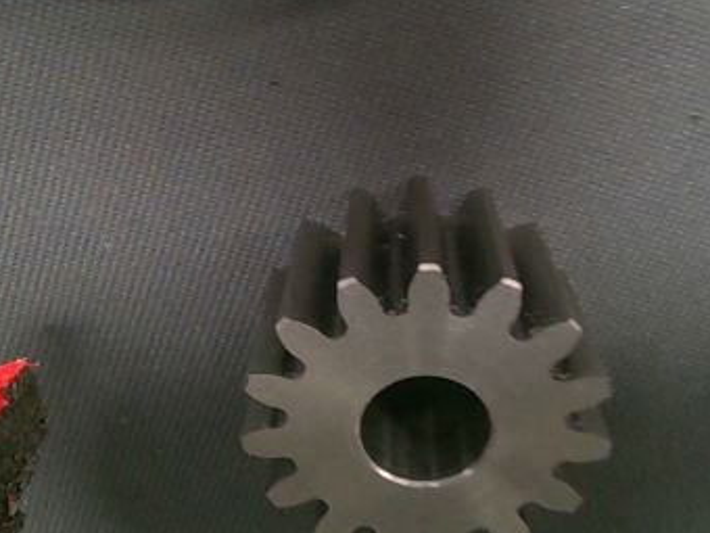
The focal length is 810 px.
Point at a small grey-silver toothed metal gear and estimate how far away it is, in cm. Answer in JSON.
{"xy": [412, 433], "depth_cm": 9.8}
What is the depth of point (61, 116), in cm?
10.1
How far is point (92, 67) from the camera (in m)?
0.098
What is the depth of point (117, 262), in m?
0.109
